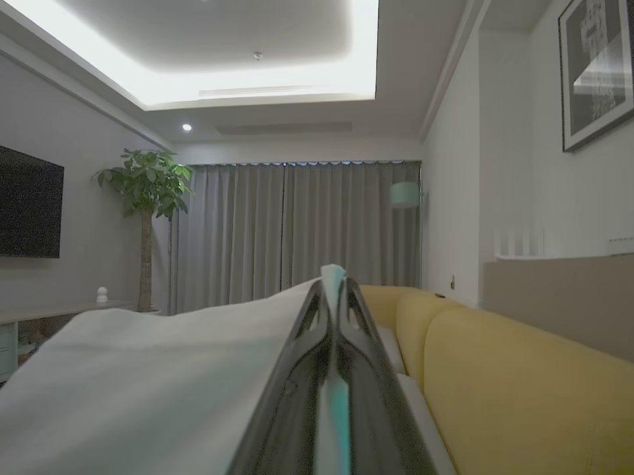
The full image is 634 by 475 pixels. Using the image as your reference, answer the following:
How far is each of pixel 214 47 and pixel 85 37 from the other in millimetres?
933

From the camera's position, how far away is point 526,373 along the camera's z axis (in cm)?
57.8

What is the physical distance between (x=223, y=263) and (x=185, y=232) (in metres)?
0.600

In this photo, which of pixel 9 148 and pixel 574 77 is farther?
pixel 9 148

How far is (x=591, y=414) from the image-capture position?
412 millimetres

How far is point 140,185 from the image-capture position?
3.095m

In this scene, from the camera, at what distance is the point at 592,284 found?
0.784 meters

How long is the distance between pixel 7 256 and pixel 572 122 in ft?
10.581

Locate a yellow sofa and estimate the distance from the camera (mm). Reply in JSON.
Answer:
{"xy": [555, 396], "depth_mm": 477}

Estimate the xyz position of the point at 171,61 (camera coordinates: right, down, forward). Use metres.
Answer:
(-1.183, -1.434, 2.793)

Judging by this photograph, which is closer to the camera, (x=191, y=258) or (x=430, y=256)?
(x=430, y=256)

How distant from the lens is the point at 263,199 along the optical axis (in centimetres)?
390.7

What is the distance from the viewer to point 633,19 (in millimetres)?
971

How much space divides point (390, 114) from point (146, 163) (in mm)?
2347

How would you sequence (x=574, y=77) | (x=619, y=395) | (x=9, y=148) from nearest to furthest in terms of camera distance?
1. (x=619, y=395)
2. (x=574, y=77)
3. (x=9, y=148)

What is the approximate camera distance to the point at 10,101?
2.341 metres

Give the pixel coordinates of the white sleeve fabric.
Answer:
(139, 377)

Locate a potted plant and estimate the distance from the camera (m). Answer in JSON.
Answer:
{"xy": [146, 218], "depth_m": 3.283}

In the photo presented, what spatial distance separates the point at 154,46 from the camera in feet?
8.556

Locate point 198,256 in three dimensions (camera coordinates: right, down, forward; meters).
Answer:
(-1.413, 0.231, 3.952)
